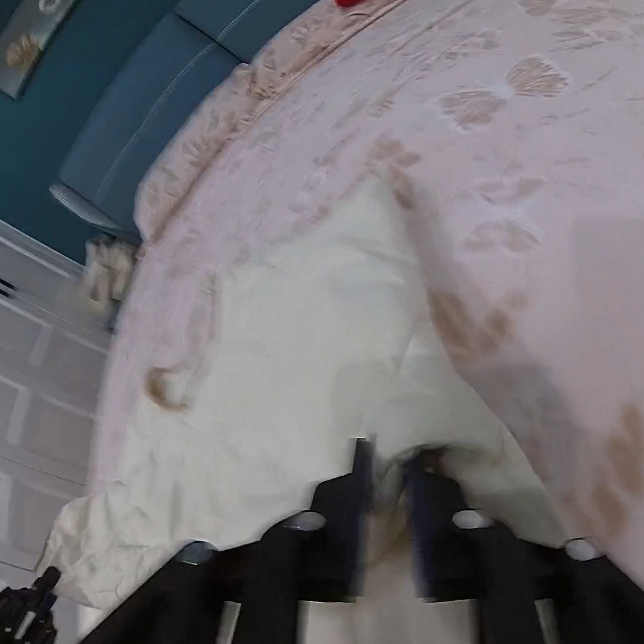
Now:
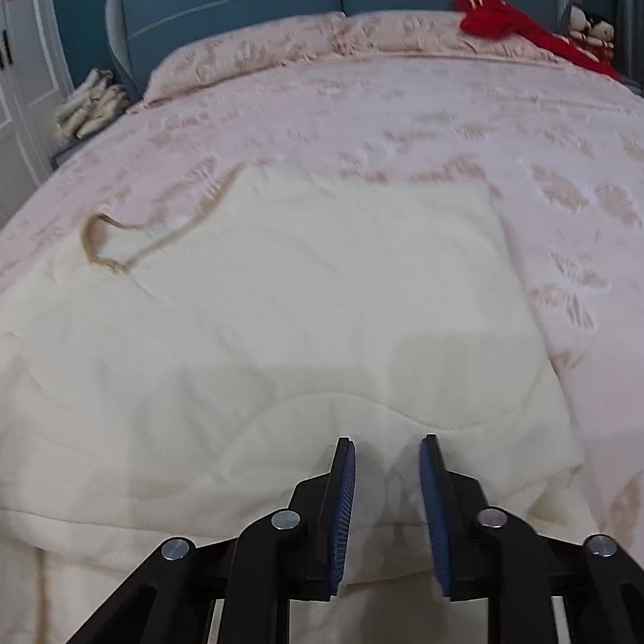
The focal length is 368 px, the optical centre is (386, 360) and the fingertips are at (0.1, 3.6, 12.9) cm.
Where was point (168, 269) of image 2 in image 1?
[209, 392]
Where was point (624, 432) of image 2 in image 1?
[604, 351]
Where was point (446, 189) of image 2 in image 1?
[344, 207]
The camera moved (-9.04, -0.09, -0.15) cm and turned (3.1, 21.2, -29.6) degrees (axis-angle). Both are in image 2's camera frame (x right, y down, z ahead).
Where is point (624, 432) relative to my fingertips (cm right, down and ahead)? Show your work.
In image 1: (604, 351)
Lens distortion: too large to triangulate
Estimated depth ≈ 14.9 cm
Right of the camera ≈ 11.6 cm
Down from the camera ≈ 3.5 cm
From the fingertips = (right, down, depth) - fingertips = (11.6, 3.5, 14.9) - (0.1, 3.6, 12.9) = (11.5, -0.1, 2.0) cm
Between the fingers? no
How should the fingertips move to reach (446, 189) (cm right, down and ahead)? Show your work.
In image 1: (344, 207)
Lens distortion: large, but it has little effect on this depth
With the camera's turn undone = (344, 207) rotated by (-3.1, -21.2, 29.6) degrees = (288, 183)
Parallax in x = 288 - 446 = -158 px
Pixels from centre = 288 - 386 = -98 px
Depth = (focal length · move right - pixels from centre · move ahead) / parallax = (368 · (-9.04) - (-98) · (-0.15)) / (-158) = (-3326.72 - 14.7) / (-158) = -3341.42 / (-158) = 21.1 cm
Right of the camera ≈ 3.8 cm
Down from the camera ≈ -10.7 cm
From the fingertips = (right, down, depth) - fingertips = (3.8, -10.7, 21.1) - (0.1, 3.6, 12.9) = (3.7, -14.3, 8.2) cm
Between the fingers? no
